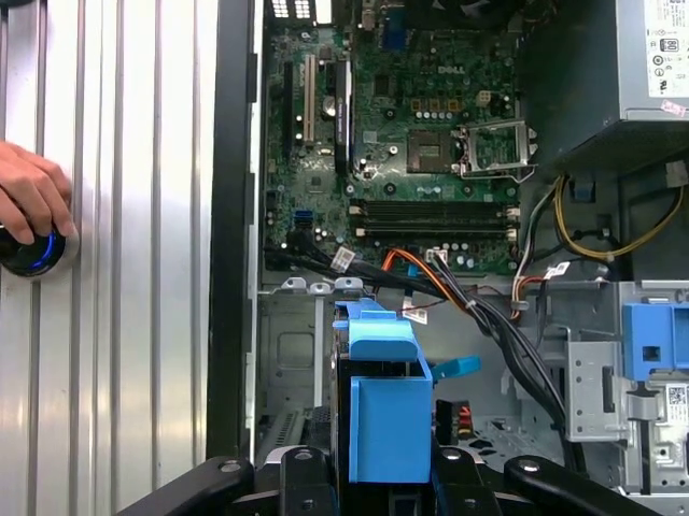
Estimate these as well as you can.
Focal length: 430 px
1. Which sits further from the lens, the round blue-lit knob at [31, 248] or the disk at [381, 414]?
round blue-lit knob
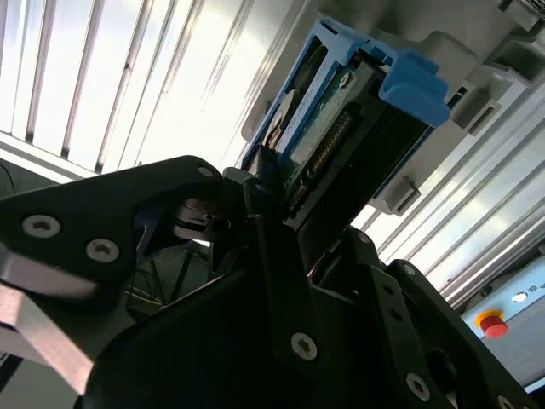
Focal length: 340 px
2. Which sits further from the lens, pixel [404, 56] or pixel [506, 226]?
pixel [506, 226]
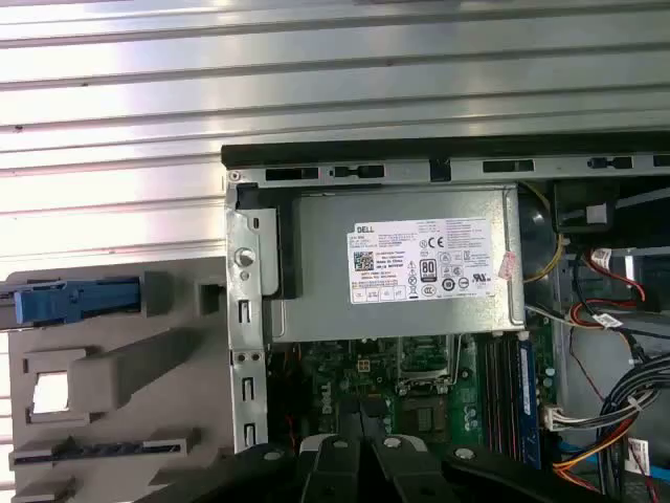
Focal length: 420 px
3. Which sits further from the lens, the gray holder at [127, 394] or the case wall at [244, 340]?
gray holder
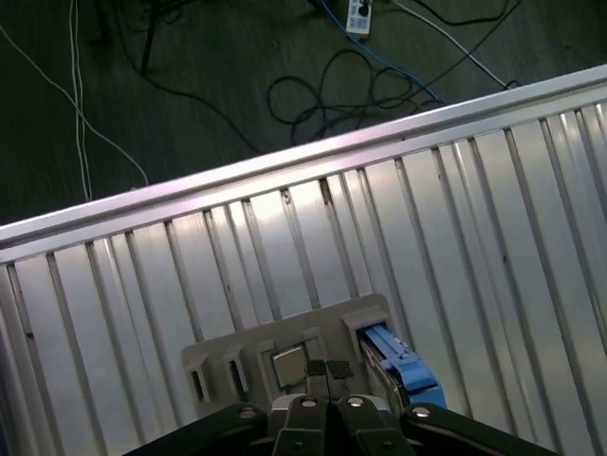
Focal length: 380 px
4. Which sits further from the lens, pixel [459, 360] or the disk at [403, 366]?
pixel [459, 360]
